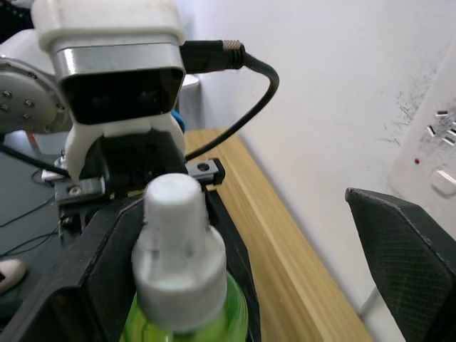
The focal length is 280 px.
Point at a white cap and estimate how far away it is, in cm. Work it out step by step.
Pixel: (175, 251)
Edges: (131, 258), (224, 247)
Apparent span = sqrt((224 - 131)**2 + (258 - 247)**2) = 94 px
Physical span ~ 2.6 cm
Distance = focal length * physical span / apparent span = 280 * 2.6 / 94 = 7.7 cm
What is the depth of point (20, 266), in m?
0.96
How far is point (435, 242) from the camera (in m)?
0.06
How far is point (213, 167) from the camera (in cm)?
14.4
